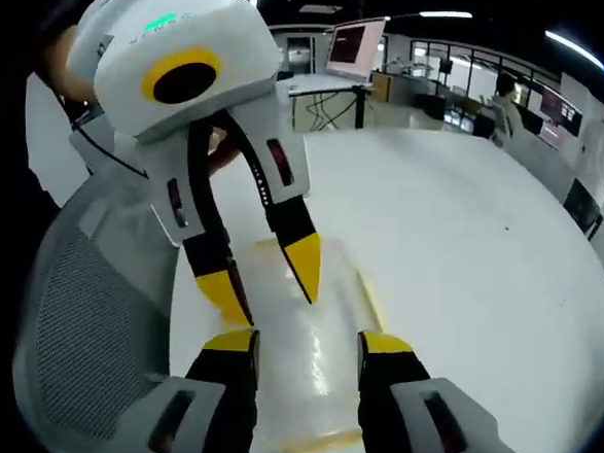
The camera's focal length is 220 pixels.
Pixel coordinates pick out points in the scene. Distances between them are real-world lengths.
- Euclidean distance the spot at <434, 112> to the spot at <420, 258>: 469.3 cm
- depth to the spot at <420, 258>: 26.4 cm
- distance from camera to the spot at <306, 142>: 55.3 cm
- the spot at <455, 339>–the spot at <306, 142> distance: 53.9 cm
